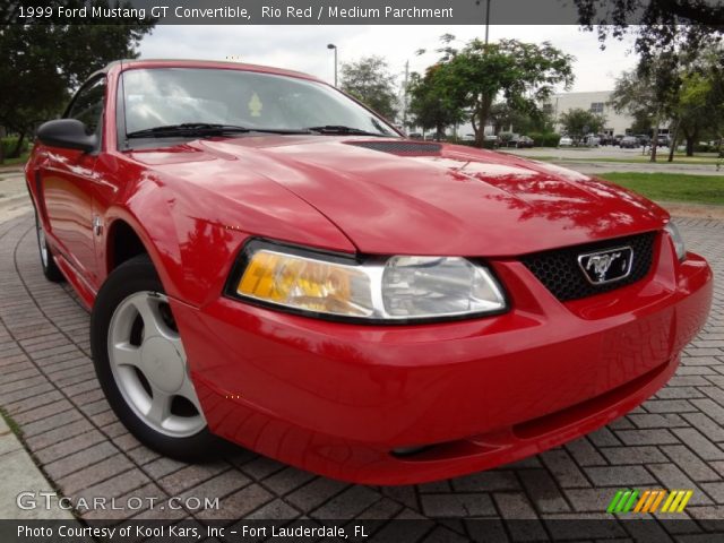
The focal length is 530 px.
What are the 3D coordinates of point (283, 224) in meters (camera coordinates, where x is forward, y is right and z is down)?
(1.44, -0.21, -0.13)

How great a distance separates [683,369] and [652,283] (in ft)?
4.44

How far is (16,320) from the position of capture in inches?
136

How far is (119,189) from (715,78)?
48.7ft

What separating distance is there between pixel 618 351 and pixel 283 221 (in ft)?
3.35

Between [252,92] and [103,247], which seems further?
[252,92]

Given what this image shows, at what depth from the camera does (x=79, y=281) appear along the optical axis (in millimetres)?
2852

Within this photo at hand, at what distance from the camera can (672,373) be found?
1.99 m

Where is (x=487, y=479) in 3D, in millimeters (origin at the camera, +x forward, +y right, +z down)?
(1876, 439, 730)

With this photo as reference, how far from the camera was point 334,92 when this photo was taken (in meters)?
3.38

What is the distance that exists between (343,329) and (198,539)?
827 mm

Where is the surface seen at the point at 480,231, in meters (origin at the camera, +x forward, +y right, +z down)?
(1.49, 0.33, -0.11)

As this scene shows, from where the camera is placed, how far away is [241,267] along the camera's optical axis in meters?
1.46

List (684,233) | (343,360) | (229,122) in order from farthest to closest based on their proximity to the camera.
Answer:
(684,233), (229,122), (343,360)

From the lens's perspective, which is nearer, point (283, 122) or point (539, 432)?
point (539, 432)

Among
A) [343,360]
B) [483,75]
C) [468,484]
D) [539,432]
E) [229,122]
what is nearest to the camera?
[343,360]

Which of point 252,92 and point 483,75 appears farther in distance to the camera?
point 483,75

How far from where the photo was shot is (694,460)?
1999 mm

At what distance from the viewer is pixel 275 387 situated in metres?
1.36

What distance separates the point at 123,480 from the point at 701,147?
68.9m

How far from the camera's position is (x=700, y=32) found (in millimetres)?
11055

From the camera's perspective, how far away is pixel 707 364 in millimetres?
2908

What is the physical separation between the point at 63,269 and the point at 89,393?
4.05 ft
